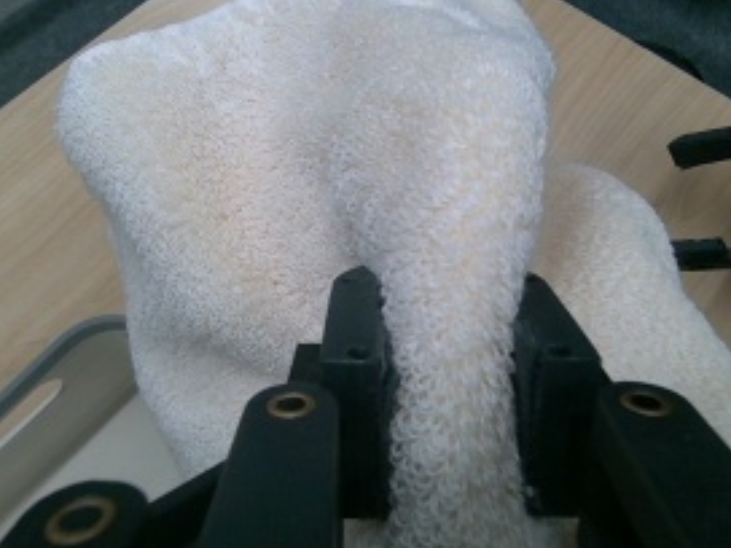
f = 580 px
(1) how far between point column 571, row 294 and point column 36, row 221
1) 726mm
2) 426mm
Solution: 2
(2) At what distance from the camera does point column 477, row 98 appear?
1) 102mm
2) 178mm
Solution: 1
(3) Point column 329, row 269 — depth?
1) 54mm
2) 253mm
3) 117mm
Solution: 3
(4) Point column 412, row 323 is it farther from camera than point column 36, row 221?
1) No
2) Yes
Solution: 1
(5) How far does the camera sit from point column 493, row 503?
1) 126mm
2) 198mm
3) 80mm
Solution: 3
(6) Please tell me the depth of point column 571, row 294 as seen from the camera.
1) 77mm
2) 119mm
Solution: 2
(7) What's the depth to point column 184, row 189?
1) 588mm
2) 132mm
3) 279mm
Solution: 2
